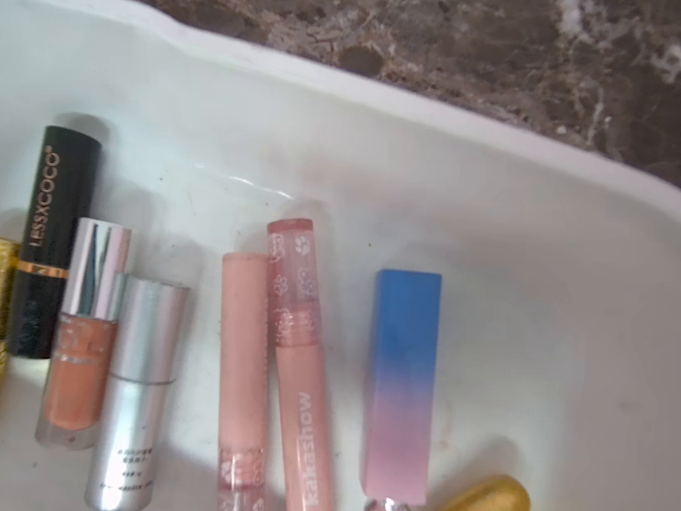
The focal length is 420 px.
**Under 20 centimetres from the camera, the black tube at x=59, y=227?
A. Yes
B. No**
A

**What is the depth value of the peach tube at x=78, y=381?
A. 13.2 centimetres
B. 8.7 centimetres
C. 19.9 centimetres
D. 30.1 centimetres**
A

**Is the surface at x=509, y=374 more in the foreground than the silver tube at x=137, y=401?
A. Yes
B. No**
B

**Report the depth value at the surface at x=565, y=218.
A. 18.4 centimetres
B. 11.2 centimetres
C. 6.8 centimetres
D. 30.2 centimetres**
B

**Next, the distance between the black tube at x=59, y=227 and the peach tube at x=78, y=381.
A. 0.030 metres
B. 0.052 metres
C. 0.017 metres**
B

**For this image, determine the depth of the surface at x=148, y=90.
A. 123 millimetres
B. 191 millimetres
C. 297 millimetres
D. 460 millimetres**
A

